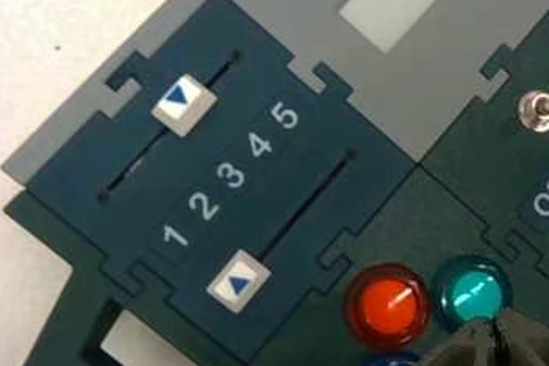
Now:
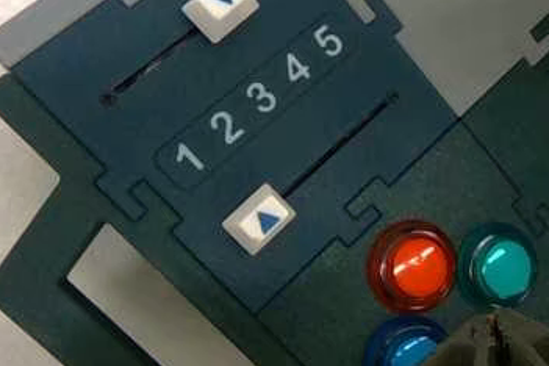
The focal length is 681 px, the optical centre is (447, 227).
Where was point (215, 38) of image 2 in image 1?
[182, 133]
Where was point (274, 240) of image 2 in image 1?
[254, 298]
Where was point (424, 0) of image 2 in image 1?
[371, 62]
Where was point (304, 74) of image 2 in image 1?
[266, 148]
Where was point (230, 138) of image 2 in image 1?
[208, 214]
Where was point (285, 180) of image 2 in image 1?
[260, 244]
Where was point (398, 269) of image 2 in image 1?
[372, 310]
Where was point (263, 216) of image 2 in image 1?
[234, 280]
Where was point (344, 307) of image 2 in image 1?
[328, 349]
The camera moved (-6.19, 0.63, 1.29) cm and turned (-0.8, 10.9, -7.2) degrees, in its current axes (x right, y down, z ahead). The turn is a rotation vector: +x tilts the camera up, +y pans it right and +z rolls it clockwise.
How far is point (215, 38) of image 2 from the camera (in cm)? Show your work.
In image 1: (182, 133)
Lens distortion: small
Corrected for the turn = (182, 133) rotated by (0.8, -10.9, 7.2) degrees = (35, 69)
Disparity in x = 35 - 215 = -180 px
Pixels from centre = 35 - 447 = -412 px
Depth = (focal length × move right - pixels from centre × move ahead) / disparity = (681 × (-6.19) - (-412) × 1.29) / (-180) = (-4215.39 - (-531.48)) / (-180) = -3683.91 / (-180) = 20.5 cm
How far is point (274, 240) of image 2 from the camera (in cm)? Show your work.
In image 1: (254, 298)
Lens distortion: small
Corrected for the turn = (254, 298) rotated by (0.8, -10.9, 7.2) degrees = (97, 258)
Disparity in x = 97 - 274 = -177 px
Pixels from centre = 97 - 447 = -350 px
Depth = (focal length × move right - pixels from centre × move ahead) / disparity = (681 × (-6.19) - (-350) × 1.29) / (-177) = (-4215.39 - (-451.5)) / (-177) = -3763.89 / (-177) = 21.3 cm
